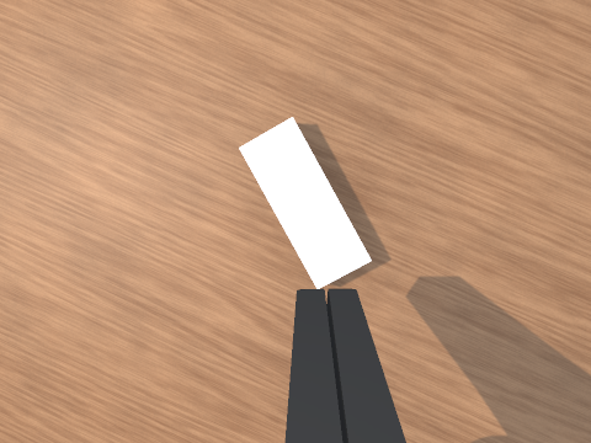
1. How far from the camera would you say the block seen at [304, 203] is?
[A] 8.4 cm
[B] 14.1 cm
B
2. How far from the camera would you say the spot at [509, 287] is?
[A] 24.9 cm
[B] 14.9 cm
B
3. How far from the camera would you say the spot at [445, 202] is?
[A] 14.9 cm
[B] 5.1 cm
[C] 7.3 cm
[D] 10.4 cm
A
